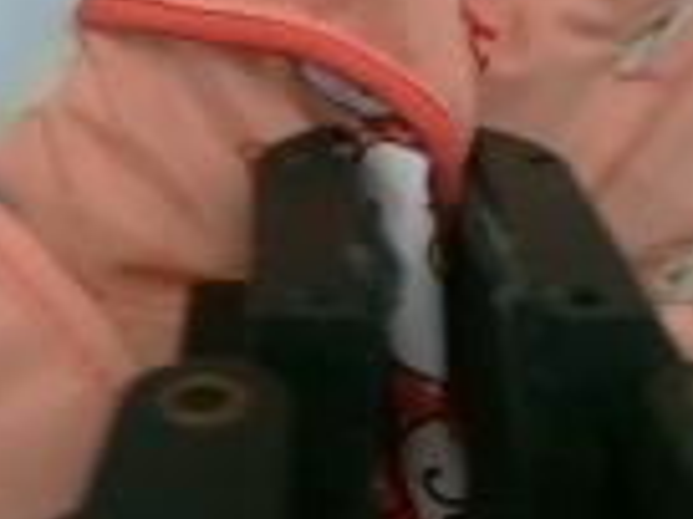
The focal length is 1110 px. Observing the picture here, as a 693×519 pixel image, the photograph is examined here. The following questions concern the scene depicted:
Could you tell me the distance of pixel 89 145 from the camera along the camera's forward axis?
0.343ft

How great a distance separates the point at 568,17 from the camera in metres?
0.106

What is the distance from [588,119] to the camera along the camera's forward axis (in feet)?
0.357

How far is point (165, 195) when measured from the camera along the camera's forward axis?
104mm

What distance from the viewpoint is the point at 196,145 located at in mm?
103

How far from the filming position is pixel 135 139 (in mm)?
104

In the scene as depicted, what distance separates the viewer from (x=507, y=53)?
10.8 cm
